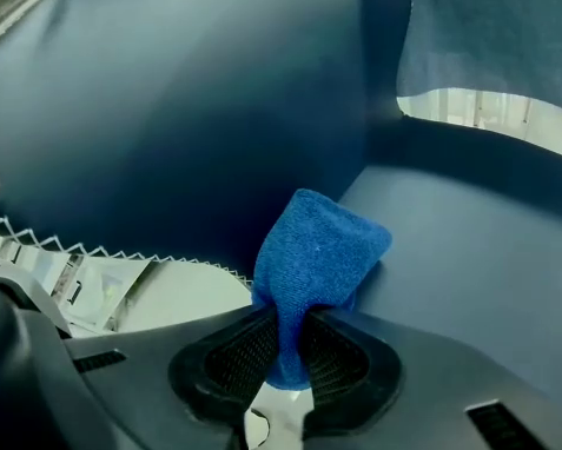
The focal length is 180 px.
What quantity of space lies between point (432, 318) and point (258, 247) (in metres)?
0.157

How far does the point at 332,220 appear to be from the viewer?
0.119m

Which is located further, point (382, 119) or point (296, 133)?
point (382, 119)

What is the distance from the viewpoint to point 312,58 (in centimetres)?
12.6

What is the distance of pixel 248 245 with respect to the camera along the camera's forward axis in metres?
0.155

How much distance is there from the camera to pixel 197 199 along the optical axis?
11.6 centimetres

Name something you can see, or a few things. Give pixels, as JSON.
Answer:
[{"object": "chair seat", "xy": [498, 255]}]

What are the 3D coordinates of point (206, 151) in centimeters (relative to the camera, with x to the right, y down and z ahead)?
(-5.0, -4.9, 10.9)

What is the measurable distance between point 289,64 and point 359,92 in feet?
0.348

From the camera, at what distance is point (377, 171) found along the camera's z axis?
0.205m

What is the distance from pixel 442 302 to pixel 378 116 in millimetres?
238

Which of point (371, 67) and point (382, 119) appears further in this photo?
point (382, 119)

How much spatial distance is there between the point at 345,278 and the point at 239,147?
4.51 inches

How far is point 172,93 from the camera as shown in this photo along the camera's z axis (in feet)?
0.273

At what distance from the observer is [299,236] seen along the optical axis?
113 millimetres

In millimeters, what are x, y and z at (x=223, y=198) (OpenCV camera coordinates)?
(-43, -19, 127)

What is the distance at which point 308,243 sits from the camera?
109mm
